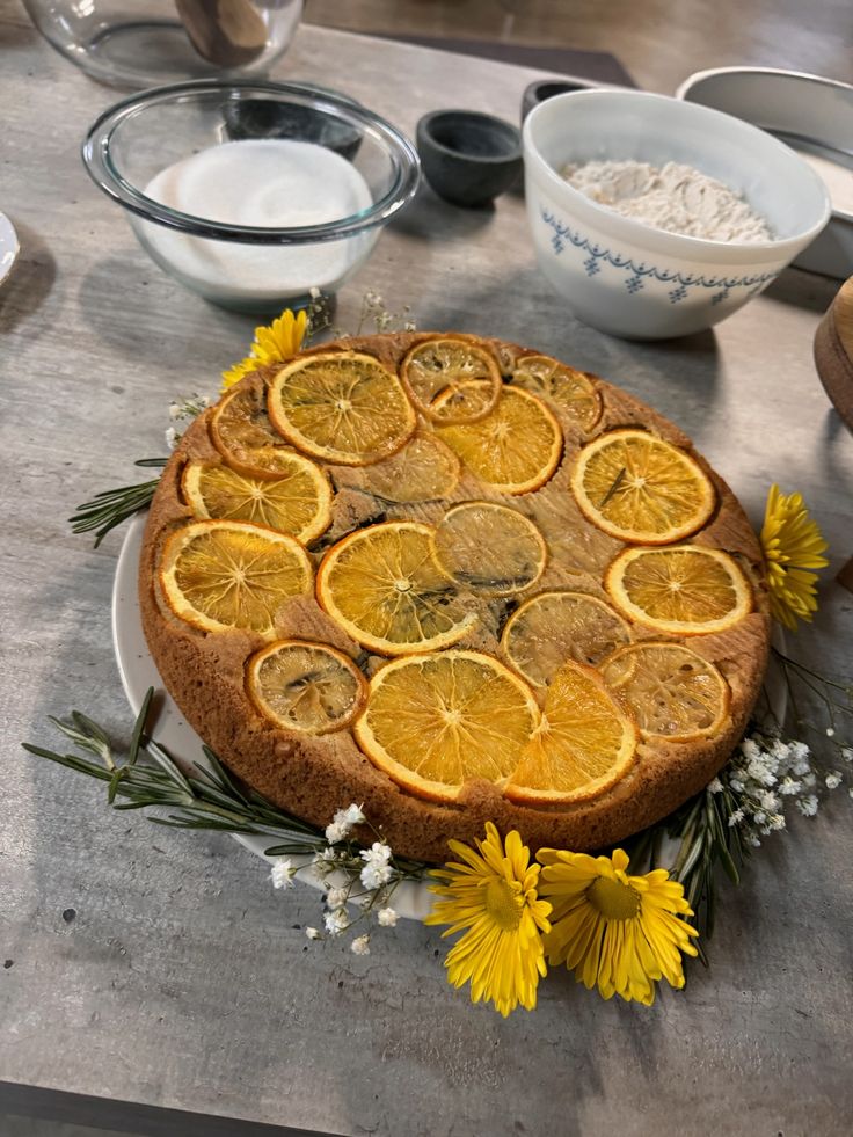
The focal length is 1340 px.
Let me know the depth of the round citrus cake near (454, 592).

about 54.6 cm

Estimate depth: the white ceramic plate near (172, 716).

about 52.3 cm

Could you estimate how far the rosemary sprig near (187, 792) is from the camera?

about 50.2 cm

